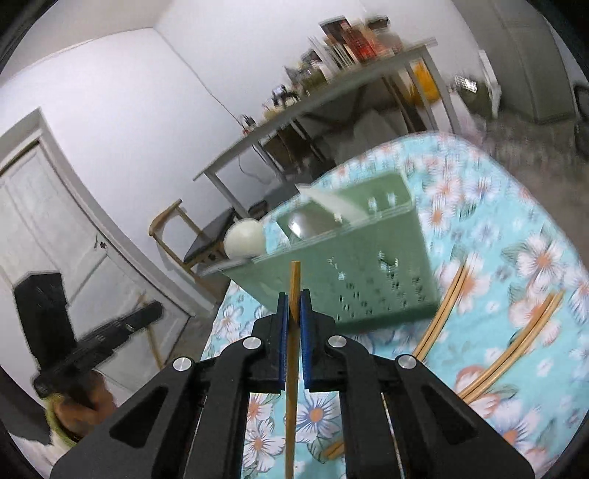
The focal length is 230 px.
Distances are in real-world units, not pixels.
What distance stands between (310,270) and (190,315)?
5.689 feet

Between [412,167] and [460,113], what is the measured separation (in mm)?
1204

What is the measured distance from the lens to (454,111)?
20.85 inches

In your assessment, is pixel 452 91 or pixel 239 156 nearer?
pixel 452 91

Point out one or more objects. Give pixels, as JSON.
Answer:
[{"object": "tablecloth", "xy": [534, 258]}]

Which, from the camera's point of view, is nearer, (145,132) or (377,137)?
(377,137)

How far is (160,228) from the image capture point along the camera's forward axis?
1.322 metres

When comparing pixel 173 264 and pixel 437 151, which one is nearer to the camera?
pixel 437 151

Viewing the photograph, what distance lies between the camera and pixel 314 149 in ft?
6.224

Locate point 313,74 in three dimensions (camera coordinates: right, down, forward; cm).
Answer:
(10.5, -81.2, 86.7)

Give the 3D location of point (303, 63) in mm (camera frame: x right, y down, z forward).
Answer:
(88, -1374, 1330)

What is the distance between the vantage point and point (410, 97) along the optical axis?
4.035ft

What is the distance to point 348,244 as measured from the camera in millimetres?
160

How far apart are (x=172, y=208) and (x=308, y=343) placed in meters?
1.563

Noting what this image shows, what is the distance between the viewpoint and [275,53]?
151.4cm

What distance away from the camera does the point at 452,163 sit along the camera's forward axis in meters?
0.307

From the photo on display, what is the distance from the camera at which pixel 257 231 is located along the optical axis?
273mm

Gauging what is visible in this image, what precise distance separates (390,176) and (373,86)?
163.8 cm
